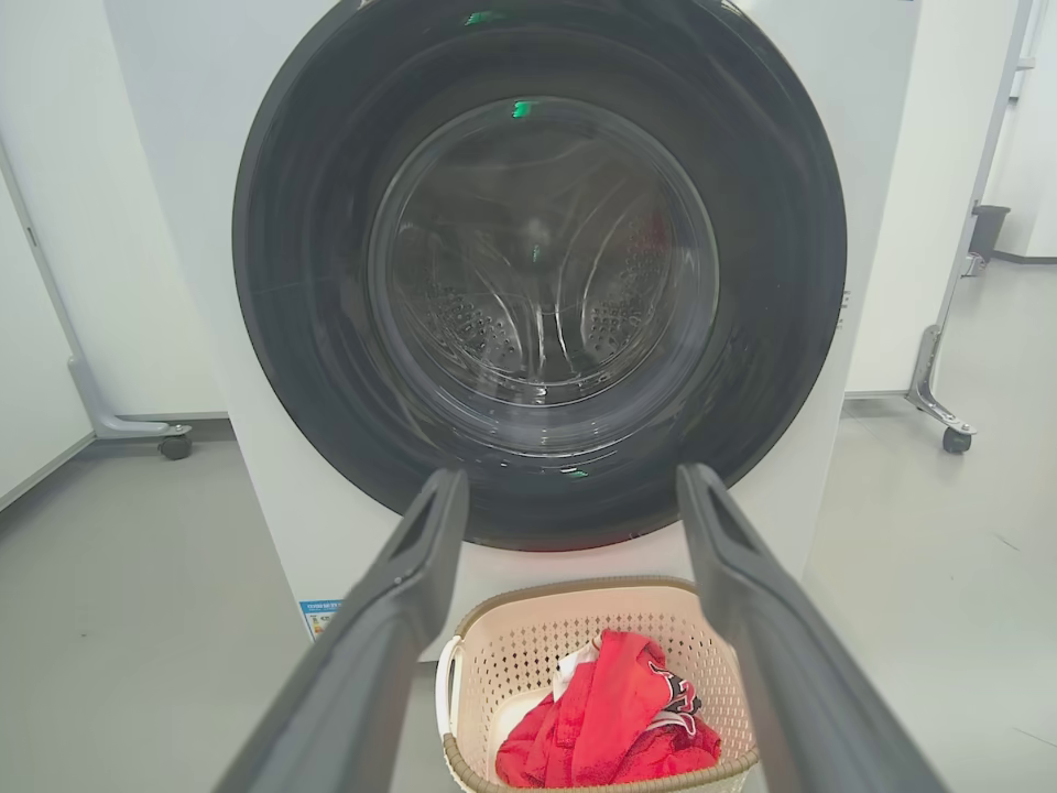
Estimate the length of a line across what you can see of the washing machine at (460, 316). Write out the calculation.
Real size ≈ 53.1 cm
Edges: (200, 316), (857, 316)
Apparent size = 857 - 200 = 657 px
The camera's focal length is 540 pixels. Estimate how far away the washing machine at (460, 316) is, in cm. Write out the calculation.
Distance from the camera = focal length · real size / apparent size = 540 · 53.1 / 657 = 43.6 cm
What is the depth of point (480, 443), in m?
0.47
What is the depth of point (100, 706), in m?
0.56
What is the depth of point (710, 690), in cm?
51.0
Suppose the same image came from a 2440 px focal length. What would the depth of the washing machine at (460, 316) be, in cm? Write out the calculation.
Distance from the camera = focal length · real size / apparent size = 2440 · 53.1 / 657 = 197.2 cm
